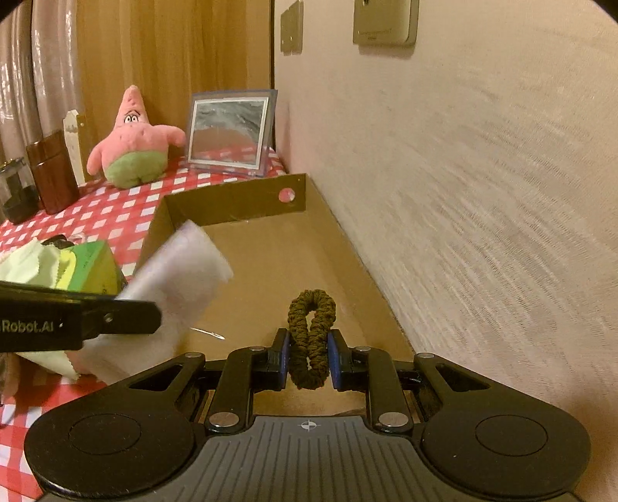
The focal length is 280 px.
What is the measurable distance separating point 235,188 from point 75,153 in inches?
42.72

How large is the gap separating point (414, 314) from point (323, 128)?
0.240 metres

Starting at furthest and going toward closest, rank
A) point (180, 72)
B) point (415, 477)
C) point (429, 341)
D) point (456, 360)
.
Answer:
point (180, 72), point (429, 341), point (456, 360), point (415, 477)

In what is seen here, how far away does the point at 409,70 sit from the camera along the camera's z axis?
13.2 centimetres

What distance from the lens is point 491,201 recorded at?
4.07 inches

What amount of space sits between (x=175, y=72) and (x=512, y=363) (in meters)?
0.778

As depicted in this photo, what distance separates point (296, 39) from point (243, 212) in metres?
0.289

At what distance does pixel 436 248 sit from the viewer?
0.496ft

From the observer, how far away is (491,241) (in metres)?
0.107

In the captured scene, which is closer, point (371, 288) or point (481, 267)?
point (481, 267)

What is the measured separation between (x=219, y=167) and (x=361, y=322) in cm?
45.7

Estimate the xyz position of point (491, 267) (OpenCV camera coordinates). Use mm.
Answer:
(82, -1, 110)

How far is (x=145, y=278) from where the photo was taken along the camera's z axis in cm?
16.1

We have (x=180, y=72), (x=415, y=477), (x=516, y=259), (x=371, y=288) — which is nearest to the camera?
(x=415, y=477)

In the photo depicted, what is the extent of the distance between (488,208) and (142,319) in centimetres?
19.2

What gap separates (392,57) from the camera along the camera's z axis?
0.143 m

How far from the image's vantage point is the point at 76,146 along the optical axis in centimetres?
85.8

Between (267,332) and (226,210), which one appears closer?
(267,332)

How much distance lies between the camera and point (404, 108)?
0.494 ft

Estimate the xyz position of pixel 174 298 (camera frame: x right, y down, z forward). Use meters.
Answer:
(-0.086, 0.018, 0.175)

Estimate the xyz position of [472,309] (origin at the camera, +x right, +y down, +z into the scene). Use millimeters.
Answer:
(82, 20, 126)

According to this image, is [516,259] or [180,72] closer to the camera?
[516,259]

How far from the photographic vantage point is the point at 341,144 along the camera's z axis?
0.871ft
